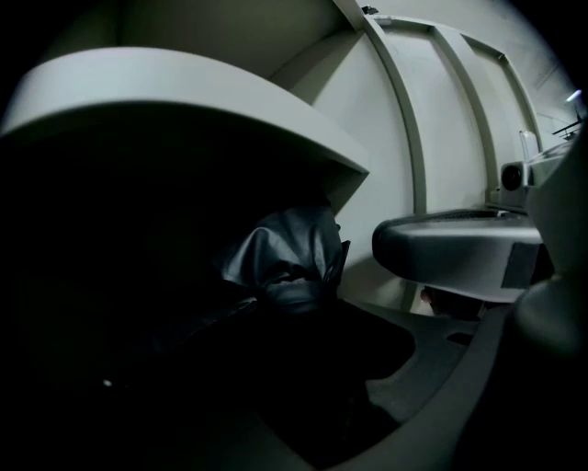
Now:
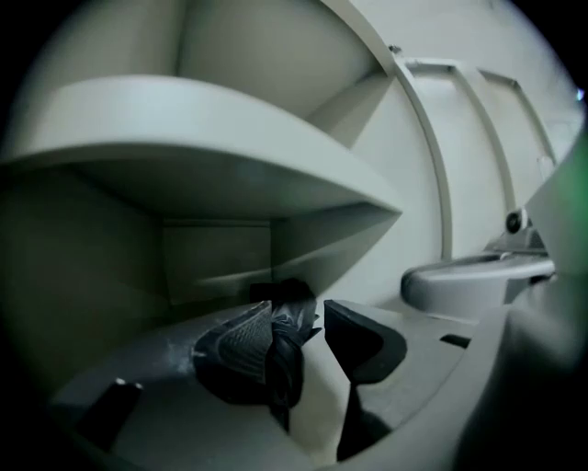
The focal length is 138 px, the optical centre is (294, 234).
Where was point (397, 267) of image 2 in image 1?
[367, 230]
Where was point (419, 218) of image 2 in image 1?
[389, 176]
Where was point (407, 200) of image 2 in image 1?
[376, 156]
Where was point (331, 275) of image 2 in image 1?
hidden
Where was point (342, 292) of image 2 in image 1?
hidden
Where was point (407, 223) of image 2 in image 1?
[376, 181]
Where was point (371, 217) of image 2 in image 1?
[337, 178]
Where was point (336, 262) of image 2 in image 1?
hidden
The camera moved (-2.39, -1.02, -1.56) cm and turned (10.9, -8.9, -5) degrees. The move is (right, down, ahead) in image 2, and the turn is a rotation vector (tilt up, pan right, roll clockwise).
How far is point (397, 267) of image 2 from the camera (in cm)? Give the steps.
Same point in image 1: (367, 230)
Lens distortion: too large to triangulate
Depth ≈ 15.5 cm
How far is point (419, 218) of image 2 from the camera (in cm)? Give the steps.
Same point in image 1: (389, 176)
Lens distortion: too large to triangulate
Depth ≈ 13.2 cm
